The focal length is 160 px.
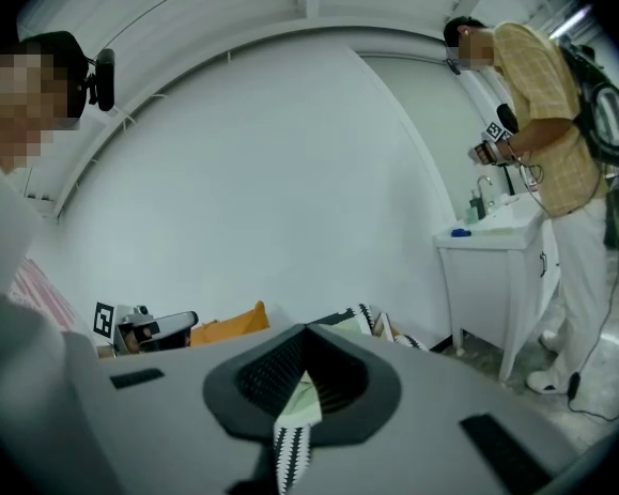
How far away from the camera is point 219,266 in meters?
0.798

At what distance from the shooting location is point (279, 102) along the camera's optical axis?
78.2 centimetres

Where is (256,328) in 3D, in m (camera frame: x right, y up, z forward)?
(-0.230, -0.352, 0.639)

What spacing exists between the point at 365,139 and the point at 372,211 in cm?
42.3

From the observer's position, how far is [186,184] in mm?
788

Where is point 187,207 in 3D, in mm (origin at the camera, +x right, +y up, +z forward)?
(-706, 229, 792)

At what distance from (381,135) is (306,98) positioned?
19.97 inches

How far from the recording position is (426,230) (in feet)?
2.621

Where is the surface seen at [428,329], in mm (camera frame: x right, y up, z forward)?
(727, -505, 804)

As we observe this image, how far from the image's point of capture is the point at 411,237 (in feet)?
2.621

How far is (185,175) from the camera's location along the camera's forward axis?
0.787 meters

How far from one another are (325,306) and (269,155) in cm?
85.1

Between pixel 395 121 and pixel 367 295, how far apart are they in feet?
3.485

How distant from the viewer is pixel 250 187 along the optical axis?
0.794 meters

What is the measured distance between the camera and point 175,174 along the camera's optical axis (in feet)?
2.576

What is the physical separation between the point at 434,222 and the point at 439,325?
641mm

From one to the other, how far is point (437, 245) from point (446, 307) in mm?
406

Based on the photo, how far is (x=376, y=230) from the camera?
79.8cm
